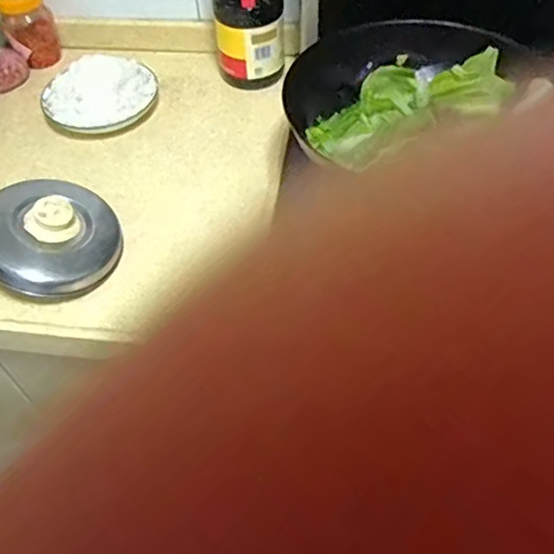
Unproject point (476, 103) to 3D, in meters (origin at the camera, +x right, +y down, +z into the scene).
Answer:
(0.231, -0.202, 0.671)

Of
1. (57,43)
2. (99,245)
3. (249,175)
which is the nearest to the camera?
(99,245)

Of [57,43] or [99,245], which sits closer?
[99,245]

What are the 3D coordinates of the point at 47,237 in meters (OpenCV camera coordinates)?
(-0.266, -0.046, 0.664)

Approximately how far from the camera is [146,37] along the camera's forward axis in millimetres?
992

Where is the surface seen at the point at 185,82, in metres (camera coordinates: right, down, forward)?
(-0.149, -0.319, 0.937)

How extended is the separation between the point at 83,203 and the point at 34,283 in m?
0.125

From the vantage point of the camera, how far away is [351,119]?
0.698 meters

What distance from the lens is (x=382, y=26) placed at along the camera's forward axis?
76.0cm

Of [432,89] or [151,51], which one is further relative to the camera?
[151,51]

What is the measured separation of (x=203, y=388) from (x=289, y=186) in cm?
31.5

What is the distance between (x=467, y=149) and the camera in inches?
25.67

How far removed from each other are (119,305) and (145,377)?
9.6cm

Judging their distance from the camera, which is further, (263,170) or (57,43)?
(57,43)

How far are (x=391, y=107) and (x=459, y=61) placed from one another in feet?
0.386

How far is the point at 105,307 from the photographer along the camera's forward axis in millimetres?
664

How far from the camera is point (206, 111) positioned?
89.4cm

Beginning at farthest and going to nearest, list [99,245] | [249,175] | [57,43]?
[57,43]
[249,175]
[99,245]

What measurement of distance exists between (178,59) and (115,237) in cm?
41.2

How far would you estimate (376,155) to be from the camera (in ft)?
2.097

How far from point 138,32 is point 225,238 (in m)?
0.477

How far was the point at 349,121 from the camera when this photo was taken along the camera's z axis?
27.45 inches

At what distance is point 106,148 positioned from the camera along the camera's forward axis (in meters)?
0.853
